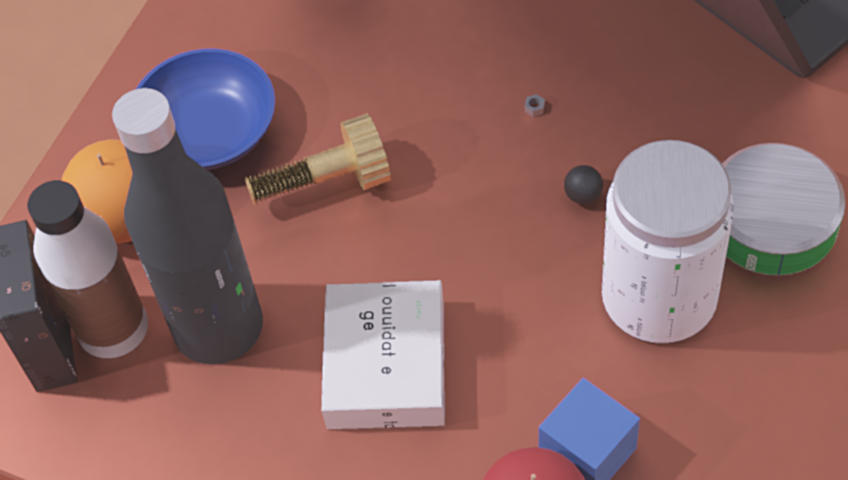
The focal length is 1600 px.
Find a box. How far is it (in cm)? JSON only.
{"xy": [32, 313], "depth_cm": 94.6}
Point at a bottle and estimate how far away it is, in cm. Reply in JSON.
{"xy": [185, 236], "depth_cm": 90.3}
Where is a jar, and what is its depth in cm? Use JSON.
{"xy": [666, 240], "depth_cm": 90.9}
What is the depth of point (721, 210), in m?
0.911
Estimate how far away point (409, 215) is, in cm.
107.5
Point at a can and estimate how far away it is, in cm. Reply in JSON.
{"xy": [782, 208], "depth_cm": 101.7}
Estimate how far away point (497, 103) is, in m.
1.120
